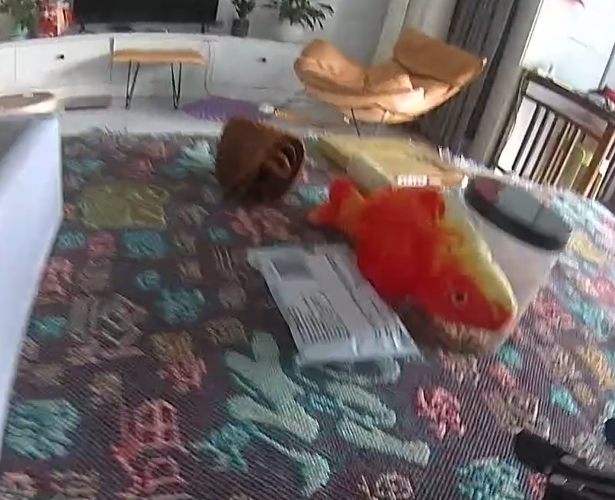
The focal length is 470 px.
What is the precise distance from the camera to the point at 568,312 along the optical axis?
1.514 ft

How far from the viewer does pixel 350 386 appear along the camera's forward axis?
0.296 m

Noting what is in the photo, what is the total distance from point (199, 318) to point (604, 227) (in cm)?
82.2

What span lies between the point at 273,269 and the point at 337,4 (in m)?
3.010

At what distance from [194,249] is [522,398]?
0.957 feet

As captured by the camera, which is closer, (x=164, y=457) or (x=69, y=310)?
(x=164, y=457)

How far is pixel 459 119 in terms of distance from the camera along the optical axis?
2.782 m

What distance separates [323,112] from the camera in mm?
2583

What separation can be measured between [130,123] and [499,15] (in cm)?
215.3

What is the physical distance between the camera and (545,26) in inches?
90.39

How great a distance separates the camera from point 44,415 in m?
0.223

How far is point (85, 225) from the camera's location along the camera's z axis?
15.55 inches

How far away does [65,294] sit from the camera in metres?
0.312

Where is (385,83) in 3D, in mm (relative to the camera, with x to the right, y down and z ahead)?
(343, -758, 1998)

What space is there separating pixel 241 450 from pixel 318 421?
0.052 m

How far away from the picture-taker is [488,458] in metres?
0.266

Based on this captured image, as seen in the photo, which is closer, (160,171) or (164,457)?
(164,457)

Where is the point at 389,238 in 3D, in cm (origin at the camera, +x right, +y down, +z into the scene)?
(5.7, -0.9, 32.5)

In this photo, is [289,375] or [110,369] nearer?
[110,369]

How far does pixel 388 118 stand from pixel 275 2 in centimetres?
128.5

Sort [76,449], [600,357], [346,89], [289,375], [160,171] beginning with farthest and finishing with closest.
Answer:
[346,89] > [160,171] > [600,357] > [289,375] > [76,449]

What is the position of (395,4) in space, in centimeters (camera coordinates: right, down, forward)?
(56.5, -164.9, 277.0)

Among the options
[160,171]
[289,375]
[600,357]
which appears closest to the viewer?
[289,375]
